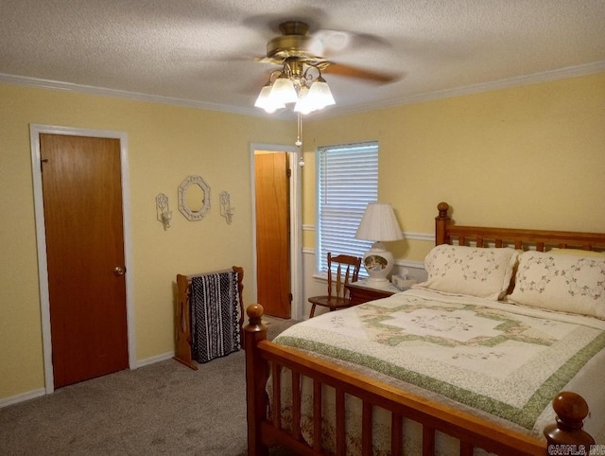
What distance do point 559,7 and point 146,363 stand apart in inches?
150

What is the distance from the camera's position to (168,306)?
13.0ft

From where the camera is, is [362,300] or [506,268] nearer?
[506,268]

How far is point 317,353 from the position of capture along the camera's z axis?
2.13 m

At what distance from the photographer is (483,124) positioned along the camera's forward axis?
135 inches

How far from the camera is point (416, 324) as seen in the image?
239 centimetres

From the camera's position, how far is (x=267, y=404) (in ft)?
7.59

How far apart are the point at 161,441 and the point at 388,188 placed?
2.78 metres

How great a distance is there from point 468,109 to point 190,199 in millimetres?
2520

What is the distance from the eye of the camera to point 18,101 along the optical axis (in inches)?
120

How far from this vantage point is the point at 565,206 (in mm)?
3072

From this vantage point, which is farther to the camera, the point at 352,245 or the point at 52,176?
the point at 352,245

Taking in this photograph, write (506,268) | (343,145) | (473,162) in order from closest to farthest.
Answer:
1. (506,268)
2. (473,162)
3. (343,145)

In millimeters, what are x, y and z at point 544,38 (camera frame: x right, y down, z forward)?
(1303, -1023, 2350)

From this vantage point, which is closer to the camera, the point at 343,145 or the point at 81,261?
the point at 81,261

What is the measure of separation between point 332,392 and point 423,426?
0.51 metres

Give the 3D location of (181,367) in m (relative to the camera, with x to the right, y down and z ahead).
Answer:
(-1.05, 1.20, 3.76)

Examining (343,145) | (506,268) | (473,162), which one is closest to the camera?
(506,268)

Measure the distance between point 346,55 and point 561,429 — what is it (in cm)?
216

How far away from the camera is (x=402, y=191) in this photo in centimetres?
400

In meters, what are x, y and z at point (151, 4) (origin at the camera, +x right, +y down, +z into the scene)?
(-0.65, -0.96, 1.88)

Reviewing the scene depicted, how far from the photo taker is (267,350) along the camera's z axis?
220cm

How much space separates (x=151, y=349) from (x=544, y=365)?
3.16 meters
